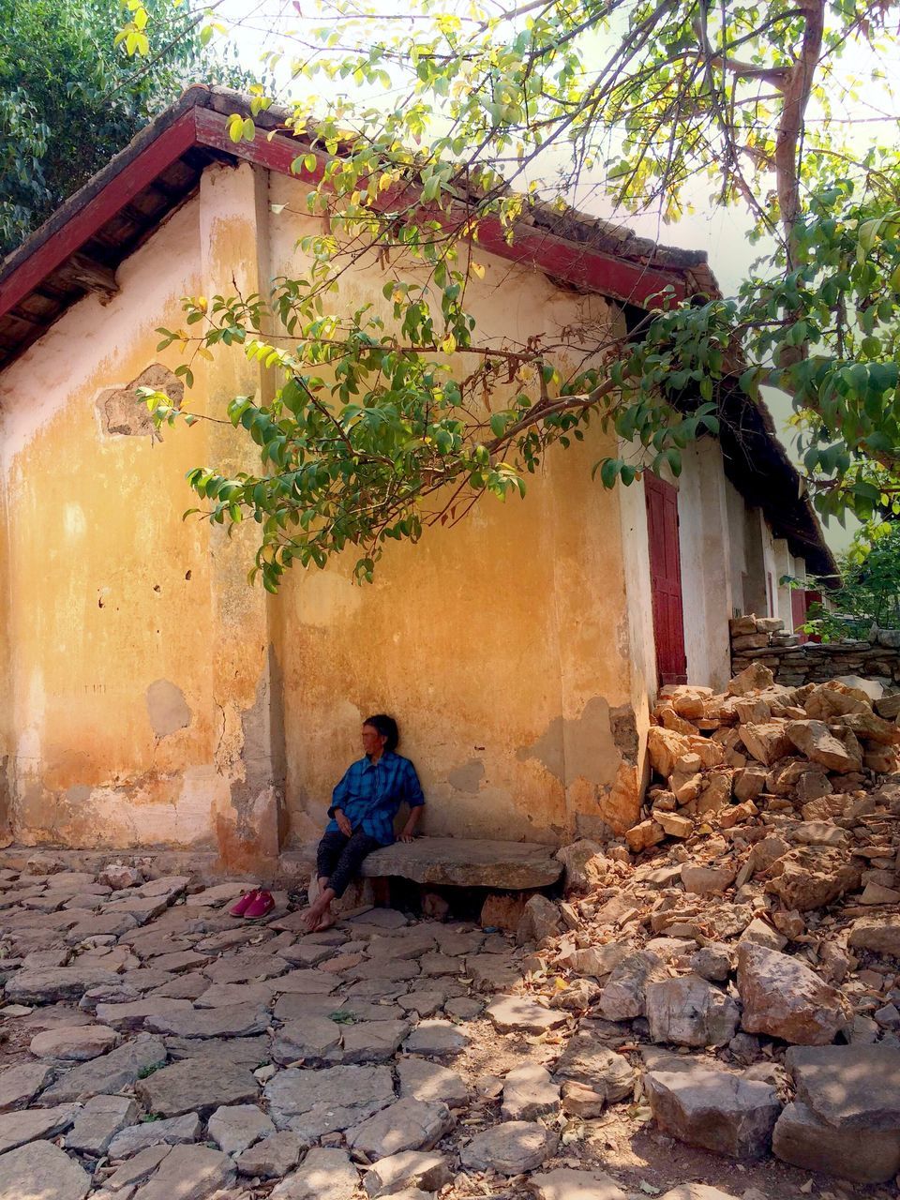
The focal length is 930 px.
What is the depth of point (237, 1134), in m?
3.119
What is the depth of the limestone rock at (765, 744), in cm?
519.5
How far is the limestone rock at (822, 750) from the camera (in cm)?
495.7
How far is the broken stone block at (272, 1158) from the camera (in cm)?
292.2
